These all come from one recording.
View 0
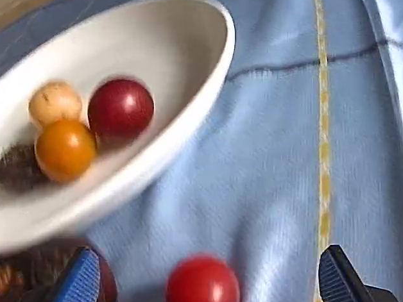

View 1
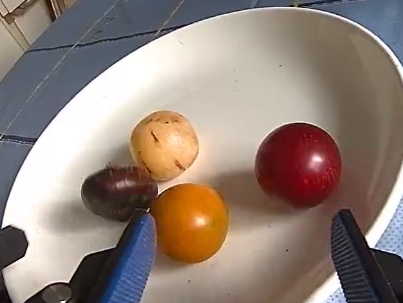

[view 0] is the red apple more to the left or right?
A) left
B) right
A
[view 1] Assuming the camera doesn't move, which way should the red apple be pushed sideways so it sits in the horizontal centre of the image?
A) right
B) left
B
